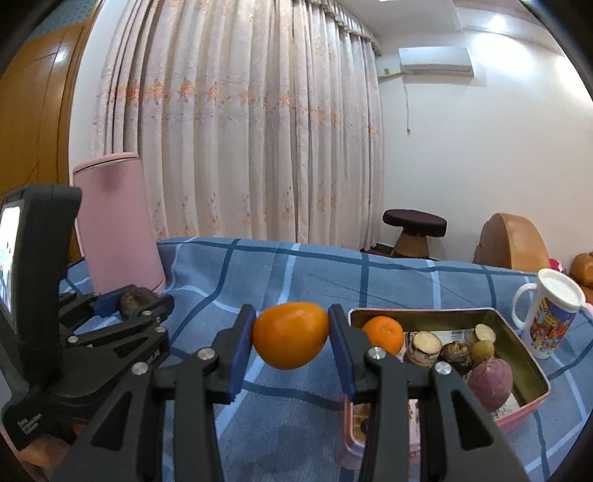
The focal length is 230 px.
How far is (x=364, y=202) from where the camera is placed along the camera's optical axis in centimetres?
214.5

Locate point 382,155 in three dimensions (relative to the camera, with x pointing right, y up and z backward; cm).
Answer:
(101.7, 107.3, -216.5)

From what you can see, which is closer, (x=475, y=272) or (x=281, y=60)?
(x=475, y=272)

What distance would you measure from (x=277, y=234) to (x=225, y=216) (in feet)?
1.269

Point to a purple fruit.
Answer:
(490, 382)

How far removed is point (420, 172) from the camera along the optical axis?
203.0cm

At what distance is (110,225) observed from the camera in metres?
0.241

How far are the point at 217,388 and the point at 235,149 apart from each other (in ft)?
4.080

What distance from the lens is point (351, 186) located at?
1985mm

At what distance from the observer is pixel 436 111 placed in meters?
1.627

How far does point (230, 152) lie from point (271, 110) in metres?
0.400

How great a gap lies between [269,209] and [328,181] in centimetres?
57.7

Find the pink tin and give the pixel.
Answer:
[534,375]

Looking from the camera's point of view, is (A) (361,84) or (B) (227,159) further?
(A) (361,84)

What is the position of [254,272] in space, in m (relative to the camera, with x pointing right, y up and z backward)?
(-0.052, -0.028, -0.333)

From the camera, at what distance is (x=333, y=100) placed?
1507 millimetres

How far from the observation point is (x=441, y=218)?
1743 millimetres

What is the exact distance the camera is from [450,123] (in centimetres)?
158.4

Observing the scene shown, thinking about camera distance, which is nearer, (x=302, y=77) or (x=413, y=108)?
(x=302, y=77)

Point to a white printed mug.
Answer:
(552, 315)
